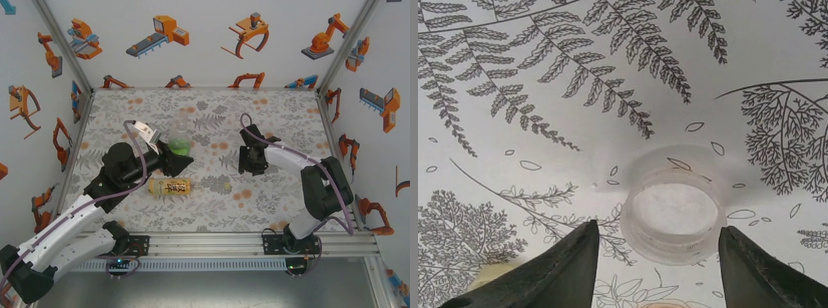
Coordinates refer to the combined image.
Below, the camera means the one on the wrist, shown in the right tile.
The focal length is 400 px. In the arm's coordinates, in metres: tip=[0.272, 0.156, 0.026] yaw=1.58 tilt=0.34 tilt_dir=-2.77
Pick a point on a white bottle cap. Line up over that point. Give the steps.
White bottle cap: at (672, 211)
Going straight down, the gripper lands at: (663, 207)
Gap right in the picture ≈ 0.003 m
Gap up in the picture ≈ -0.002 m
Picture right, in the arm's axes = (cos(yaw), sin(yaw)) = (cos(1.58), sin(1.58)) = (-0.009, 1.000)
Picture up, in the arm's axes = (-sin(yaw), cos(yaw)) = (-1.000, -0.009)
Move = gap right * picture right + gap up * picture up = 0.003 * (-0.009, 1.000) + (-0.002) * (-1.000, -0.009) = (0.002, 0.003) m
Target = tip + move = (0.272, 0.156) + (0.002, 0.003) = (0.274, 0.159) m
Distance to move = sqrt(0.002^2 + 0.003^2) = 0.004 m
Already lined up (within 0.02 m)? 0.004 < 0.02, so yes
